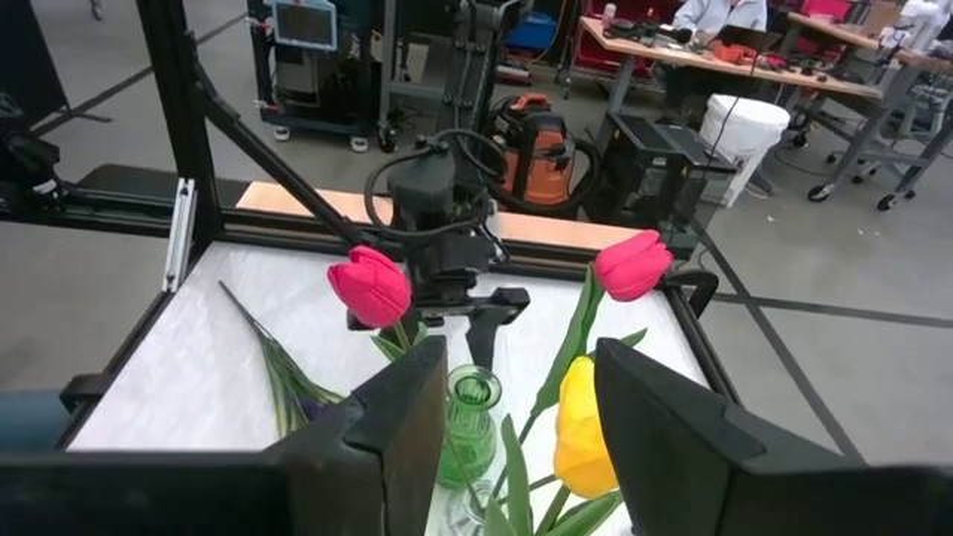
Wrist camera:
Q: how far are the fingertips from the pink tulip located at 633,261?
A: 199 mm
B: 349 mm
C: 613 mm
A
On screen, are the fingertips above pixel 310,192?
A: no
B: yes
A
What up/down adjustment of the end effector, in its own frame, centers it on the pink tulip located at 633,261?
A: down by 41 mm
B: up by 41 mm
A
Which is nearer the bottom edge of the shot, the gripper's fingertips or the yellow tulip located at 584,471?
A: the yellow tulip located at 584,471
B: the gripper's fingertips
A
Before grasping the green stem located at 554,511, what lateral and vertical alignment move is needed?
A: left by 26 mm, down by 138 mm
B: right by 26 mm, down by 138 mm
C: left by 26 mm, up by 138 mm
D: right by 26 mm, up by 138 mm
B
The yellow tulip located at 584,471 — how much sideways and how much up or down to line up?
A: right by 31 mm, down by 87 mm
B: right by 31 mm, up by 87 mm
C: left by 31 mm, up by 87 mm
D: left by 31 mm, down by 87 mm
A
